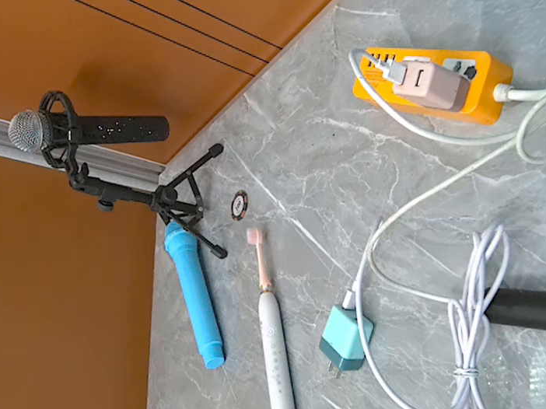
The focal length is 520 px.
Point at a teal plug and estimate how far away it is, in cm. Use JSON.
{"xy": [344, 352], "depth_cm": 47.4}
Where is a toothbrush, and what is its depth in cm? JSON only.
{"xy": [276, 362], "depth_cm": 56.9}
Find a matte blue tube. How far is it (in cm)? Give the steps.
Location: (178, 239)
Edges: (174, 221), (221, 365)
Span in the image = √((221 − 174)² + (365 − 221)²) = 151 px
Physical span ≈ 22.1 cm
Distance from the camera = focal length × physical span / span in the image = 520 × 22.1 / 151 = 76.1 cm
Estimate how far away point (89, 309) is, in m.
0.890
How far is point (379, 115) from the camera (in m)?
0.545
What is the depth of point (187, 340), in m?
0.781
